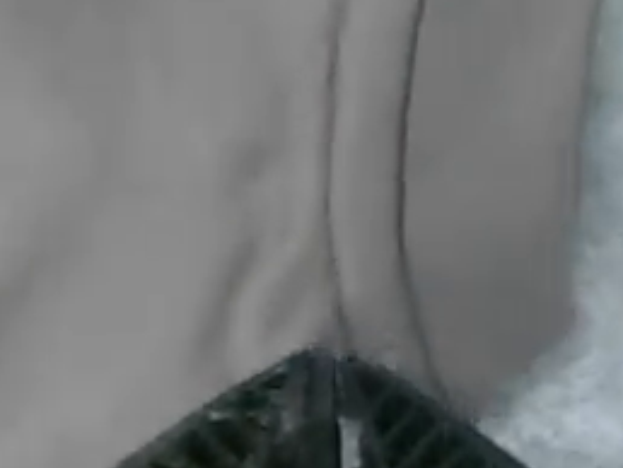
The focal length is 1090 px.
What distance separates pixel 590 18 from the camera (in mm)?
128

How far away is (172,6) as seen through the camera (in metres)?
0.13

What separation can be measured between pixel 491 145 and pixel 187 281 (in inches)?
1.71

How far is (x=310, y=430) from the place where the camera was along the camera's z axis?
0.12 metres

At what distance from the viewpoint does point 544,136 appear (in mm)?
132

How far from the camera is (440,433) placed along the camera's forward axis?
113 mm

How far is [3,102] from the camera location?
5.46 inches

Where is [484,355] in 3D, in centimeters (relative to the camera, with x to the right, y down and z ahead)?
(2.3, 1.6, 14.6)

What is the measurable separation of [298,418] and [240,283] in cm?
2.9

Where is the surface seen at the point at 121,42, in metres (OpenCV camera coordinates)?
(-0.023, -0.023, 0.135)

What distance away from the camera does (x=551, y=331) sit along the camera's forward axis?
14.6 centimetres

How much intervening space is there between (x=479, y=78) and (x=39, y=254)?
0.06 m

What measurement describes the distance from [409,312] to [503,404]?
0.02m

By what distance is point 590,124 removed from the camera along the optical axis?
135 mm

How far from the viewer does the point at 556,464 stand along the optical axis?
0.16 m

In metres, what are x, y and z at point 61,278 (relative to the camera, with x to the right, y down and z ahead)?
(-0.033, 0.006, 0.147)

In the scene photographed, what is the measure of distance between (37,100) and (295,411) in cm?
5.1

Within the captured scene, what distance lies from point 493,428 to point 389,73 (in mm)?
56
